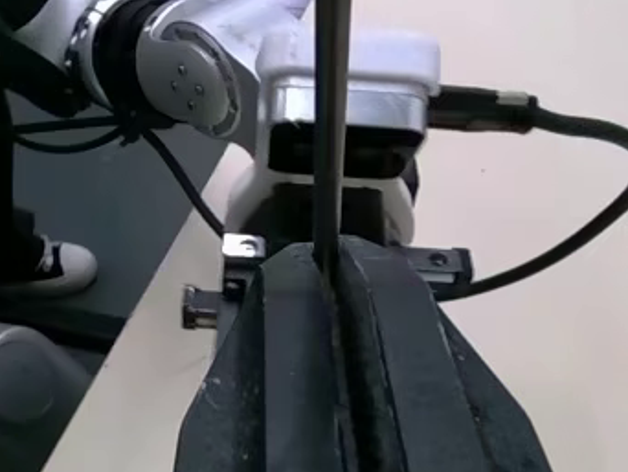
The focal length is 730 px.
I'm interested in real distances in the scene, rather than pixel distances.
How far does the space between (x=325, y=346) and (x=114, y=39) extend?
31.5cm

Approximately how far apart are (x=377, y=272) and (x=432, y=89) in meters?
0.12

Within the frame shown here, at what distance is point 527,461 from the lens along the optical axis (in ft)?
0.21

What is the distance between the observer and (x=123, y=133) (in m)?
0.38

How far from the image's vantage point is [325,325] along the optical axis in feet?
0.24

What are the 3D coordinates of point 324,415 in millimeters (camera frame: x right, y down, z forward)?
(1, 16, 65)

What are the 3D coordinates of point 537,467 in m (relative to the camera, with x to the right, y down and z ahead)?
(0.019, 0.020, 0.065)

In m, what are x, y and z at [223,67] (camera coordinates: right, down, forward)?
(-0.040, -0.074, 0.309)

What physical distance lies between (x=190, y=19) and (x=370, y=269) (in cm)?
26.2

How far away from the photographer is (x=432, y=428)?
0.210 ft

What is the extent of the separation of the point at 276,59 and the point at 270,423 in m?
0.15

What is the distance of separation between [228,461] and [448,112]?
158 mm

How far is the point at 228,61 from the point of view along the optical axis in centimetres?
30.5

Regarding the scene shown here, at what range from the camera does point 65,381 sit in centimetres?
51.2

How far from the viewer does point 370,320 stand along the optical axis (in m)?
0.07

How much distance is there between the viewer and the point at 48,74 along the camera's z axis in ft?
1.23

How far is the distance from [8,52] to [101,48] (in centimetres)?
5.9

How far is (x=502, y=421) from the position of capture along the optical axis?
6.7 cm
